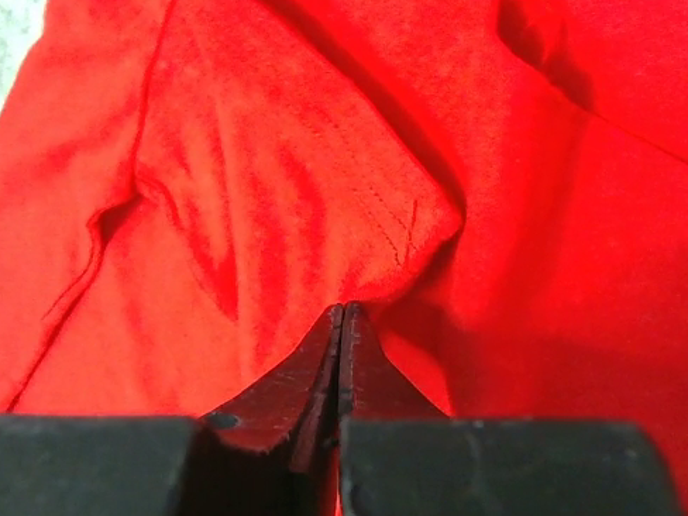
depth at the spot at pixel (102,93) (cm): 20
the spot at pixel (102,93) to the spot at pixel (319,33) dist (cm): 10
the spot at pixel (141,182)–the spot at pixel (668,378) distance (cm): 17
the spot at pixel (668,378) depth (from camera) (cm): 12
